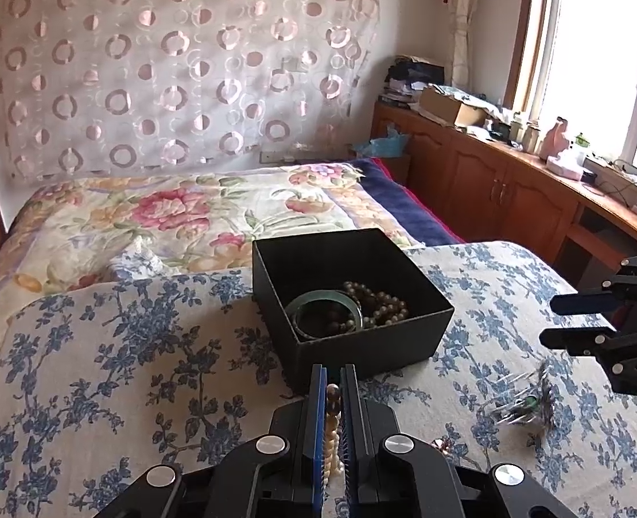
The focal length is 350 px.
Prompt: Estimate how far from the lens the spot at pixel (186, 465) is. A rough figure will do. Say it as you would aloud.
Response: eighteen centimetres

Prompt: What distance separates the spot at pixel (119, 31) from the camera? A rough figure will do. Say it as you would aloud.
Response: one hundred thirty-eight centimetres

Prompt: Compare the depth of the spot at pixel (106, 37) and the spot at pixel (116, 405). Which is farther?
Response: the spot at pixel (106, 37)

